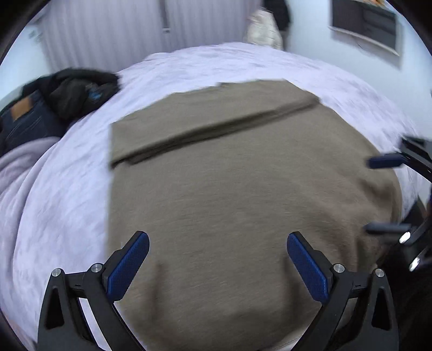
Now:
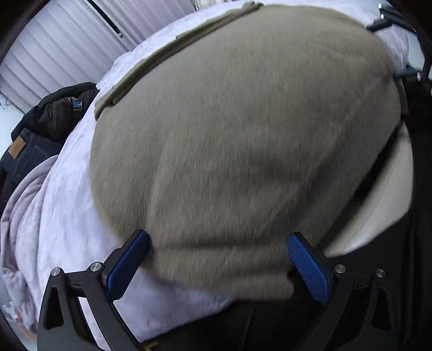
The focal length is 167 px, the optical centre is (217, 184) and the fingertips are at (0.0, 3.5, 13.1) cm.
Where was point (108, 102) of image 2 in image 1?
[128, 157]
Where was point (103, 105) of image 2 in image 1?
[121, 158]
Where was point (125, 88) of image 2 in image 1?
[149, 151]
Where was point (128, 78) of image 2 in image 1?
[153, 145]
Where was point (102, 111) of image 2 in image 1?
[119, 164]
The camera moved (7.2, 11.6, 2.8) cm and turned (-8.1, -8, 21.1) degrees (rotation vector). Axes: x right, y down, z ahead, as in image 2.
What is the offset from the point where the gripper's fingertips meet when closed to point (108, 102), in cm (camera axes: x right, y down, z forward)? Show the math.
Match in image 1: (128, 157)
Lens distortion: too large to triangulate
Depth ~ 20.7 cm
Right of the camera ~ -17.9 cm
Down from the camera ~ -13.5 cm
From the fingertips = (right, down, depth) - fingertips = (-17.9, -13.5, 20.7) - (0.0, 3.5, 13.1) = (-17.9, -17.0, 7.6) cm
Between the fingers? no
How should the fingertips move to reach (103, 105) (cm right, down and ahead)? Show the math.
Match in image 1: (121, 158)
Lens distortion: too large to triangulate
Depth ~ 20.8 cm
Right of the camera ~ -19.1 cm
Down from the camera ~ -13.2 cm
From the fingertips = (right, down, depth) - fingertips = (-19.1, -13.2, 20.8) - (0.0, 3.5, 13.1) = (-19.1, -16.7, 7.7) cm
Between the fingers? no
